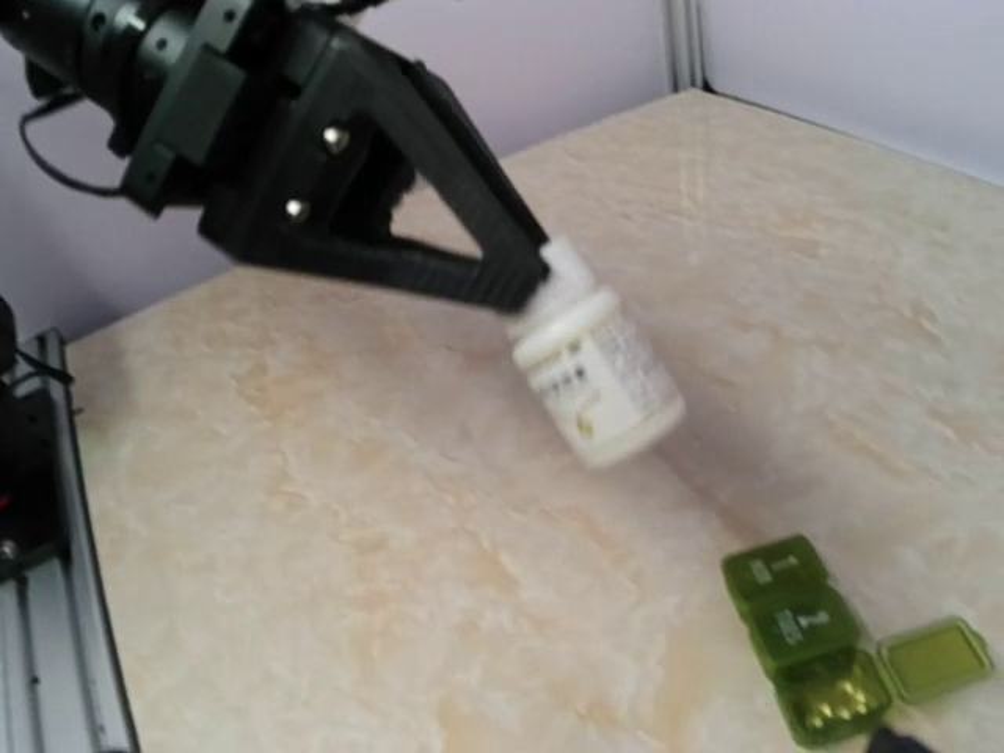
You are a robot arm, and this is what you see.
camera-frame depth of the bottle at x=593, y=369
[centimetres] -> About 20.6 cm from the camera.
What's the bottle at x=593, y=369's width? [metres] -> I'd say 0.032 m.
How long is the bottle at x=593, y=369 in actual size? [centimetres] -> Somewhere around 5.0 cm.
